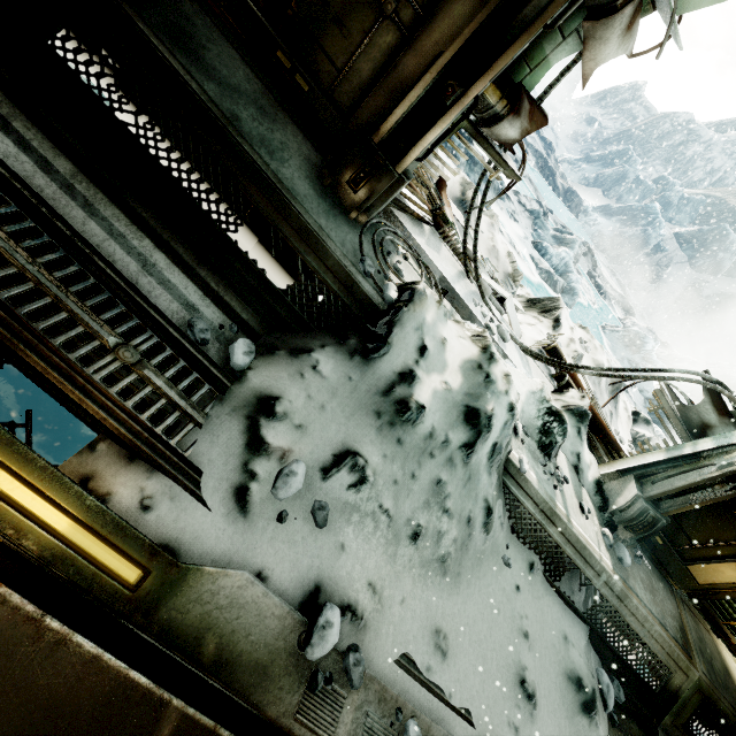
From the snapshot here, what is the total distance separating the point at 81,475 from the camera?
4.56 feet

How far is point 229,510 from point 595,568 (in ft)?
10.2

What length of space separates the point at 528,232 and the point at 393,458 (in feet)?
47.1

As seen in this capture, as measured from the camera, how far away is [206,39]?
238 centimetres

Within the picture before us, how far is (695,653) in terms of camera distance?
3691mm

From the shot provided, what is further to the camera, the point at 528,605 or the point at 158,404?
the point at 528,605

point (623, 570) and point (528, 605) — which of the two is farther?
point (623, 570)

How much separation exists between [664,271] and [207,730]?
50.4 meters

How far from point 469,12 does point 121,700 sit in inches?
142

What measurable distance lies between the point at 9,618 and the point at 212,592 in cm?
59

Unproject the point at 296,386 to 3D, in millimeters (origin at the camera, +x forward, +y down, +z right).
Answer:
(2012, 104, -393)

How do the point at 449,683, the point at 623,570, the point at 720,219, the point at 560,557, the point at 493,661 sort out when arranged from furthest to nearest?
the point at 720,219, the point at 623,570, the point at 560,557, the point at 493,661, the point at 449,683

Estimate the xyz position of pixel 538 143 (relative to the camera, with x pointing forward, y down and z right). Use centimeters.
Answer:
(3778, -2308, 1753)

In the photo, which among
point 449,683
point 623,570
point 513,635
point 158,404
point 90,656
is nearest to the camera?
point 90,656

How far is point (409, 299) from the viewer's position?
2.45 meters

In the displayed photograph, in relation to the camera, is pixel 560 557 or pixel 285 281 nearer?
pixel 560 557

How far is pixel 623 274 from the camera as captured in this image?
38219 millimetres

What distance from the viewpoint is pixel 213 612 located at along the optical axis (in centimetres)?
143

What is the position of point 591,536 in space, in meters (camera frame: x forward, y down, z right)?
(3.18, 1.46, 1.94)

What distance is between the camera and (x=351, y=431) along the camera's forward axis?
6.81 feet

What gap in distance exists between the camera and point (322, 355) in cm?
219

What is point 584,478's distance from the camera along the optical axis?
359 centimetres

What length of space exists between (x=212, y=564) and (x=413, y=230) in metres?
2.98
